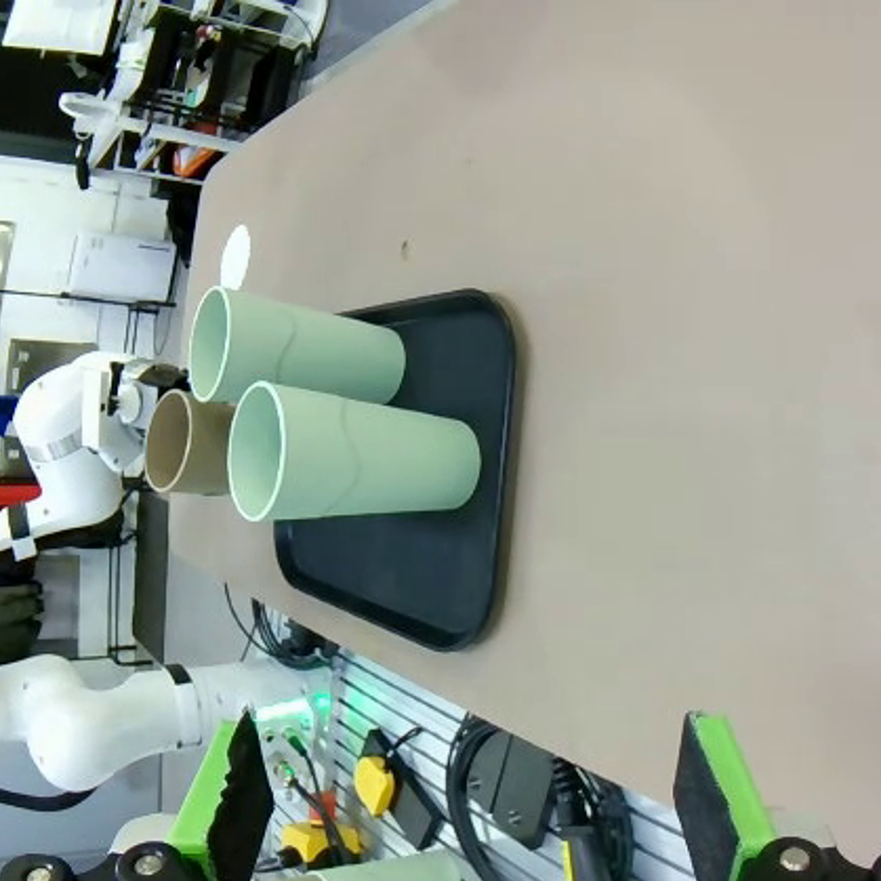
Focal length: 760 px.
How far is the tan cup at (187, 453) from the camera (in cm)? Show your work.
Physical span ≈ 8.2 cm
Edge pixels: (185, 492), (191, 395)
Span in the image = sqrt((191 - 185)^2 + (492 - 395)^2) = 97 px
Depth = focal length * physical span / span in the image = 760 * 8.2 / 97 = 64.2 cm
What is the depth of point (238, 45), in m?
2.68
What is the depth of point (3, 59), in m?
3.30
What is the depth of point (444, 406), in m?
0.57
